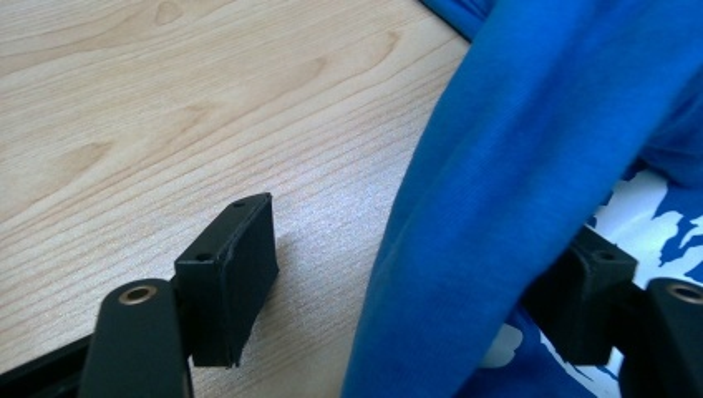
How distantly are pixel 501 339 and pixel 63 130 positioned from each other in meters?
0.154

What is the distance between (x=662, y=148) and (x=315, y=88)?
0.374ft

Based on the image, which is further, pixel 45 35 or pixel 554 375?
pixel 45 35

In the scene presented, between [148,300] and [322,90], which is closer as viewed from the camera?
[148,300]

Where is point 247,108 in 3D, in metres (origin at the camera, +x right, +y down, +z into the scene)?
(-0.038, -0.033, 0.131)

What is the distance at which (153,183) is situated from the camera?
0.117m

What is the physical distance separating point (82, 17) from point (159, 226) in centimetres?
11.0

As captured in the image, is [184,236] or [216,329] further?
[184,236]

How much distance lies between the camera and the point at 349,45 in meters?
0.147

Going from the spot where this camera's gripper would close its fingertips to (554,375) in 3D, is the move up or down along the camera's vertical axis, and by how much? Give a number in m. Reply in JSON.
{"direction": "down", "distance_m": 0.032}

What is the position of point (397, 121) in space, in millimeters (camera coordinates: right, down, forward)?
(16, -28, 130)

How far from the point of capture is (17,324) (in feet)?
0.319

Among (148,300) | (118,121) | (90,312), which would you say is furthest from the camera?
(118,121)

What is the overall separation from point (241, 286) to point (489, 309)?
0.049 meters

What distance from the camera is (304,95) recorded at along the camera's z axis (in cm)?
13.4

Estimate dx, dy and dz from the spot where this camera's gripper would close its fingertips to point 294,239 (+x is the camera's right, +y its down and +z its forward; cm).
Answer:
(-2.7, 0.5, -0.4)

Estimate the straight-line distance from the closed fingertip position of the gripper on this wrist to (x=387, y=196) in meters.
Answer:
0.009

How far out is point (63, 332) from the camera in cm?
9.6

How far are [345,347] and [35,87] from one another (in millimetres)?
148

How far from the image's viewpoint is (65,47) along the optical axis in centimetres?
14.3

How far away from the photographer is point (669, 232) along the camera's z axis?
3.88 inches

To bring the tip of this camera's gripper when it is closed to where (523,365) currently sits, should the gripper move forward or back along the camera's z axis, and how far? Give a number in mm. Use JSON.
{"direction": "back", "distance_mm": 31}

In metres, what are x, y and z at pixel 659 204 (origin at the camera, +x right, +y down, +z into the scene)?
(0.097, 0.002, 0.113)

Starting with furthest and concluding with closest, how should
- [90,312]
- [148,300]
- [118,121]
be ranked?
[118,121] > [90,312] > [148,300]

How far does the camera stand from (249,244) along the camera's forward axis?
0.245 feet

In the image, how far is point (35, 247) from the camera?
107 millimetres

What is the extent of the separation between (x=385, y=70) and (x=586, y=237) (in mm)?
96
